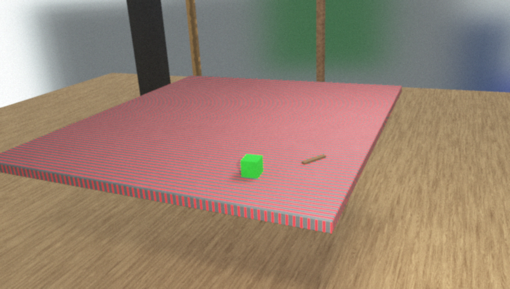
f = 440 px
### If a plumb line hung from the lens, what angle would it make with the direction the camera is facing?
69 degrees

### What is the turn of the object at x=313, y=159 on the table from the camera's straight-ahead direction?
57 degrees

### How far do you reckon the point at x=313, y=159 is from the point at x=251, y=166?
7.3 in

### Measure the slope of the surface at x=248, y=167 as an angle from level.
90 degrees

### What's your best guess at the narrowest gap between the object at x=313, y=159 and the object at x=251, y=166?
4.3 in

